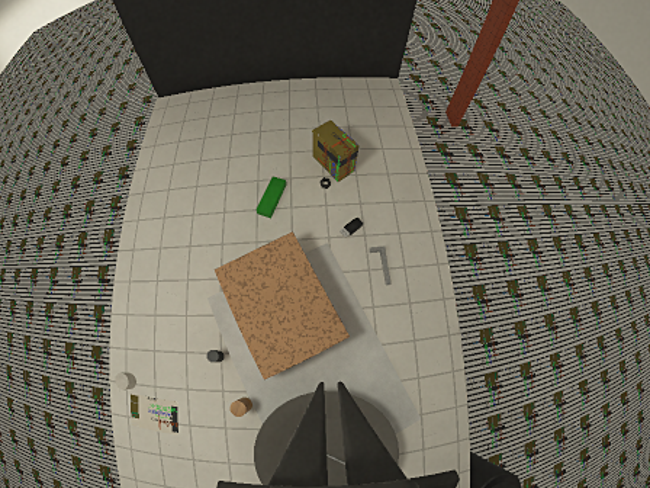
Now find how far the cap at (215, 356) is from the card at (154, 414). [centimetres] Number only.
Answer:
15.4
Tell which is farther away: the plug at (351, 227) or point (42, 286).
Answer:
point (42, 286)
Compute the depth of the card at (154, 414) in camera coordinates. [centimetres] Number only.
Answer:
36.9
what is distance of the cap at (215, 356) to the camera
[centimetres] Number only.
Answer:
38.1
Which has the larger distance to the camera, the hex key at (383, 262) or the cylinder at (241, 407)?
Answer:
hex key
